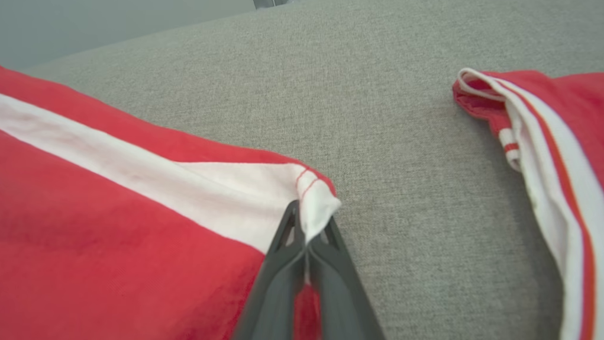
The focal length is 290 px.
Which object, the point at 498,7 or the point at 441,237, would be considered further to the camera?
the point at 498,7

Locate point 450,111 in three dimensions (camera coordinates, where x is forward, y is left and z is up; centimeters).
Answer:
(16.4, -8.3, 3.2)

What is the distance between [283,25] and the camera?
0.27 meters

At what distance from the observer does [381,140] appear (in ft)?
0.53

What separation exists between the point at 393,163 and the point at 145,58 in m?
0.25

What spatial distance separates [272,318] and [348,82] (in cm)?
16.5

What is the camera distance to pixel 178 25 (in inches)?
24.48

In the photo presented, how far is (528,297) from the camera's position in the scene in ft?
0.35

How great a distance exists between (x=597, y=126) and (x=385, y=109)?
93mm

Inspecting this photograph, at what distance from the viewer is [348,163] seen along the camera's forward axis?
0.15 metres

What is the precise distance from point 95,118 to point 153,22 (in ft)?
1.87

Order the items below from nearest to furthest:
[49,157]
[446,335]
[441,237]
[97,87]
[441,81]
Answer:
[446,335] < [441,237] < [49,157] < [441,81] < [97,87]

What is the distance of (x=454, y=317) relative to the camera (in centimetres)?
10.7

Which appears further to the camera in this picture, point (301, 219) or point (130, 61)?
point (130, 61)

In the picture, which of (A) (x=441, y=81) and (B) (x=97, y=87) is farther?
(B) (x=97, y=87)

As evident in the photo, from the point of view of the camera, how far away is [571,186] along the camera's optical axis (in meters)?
0.10

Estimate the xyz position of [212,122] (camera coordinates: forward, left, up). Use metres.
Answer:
(0.193, 0.059, 0.031)

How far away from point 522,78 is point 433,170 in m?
0.06

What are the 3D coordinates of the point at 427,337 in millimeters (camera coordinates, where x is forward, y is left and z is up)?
(105, -47, -62)

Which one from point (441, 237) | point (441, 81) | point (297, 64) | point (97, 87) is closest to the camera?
point (441, 237)

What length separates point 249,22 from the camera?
11.60 inches

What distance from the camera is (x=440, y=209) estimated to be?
0.432ft
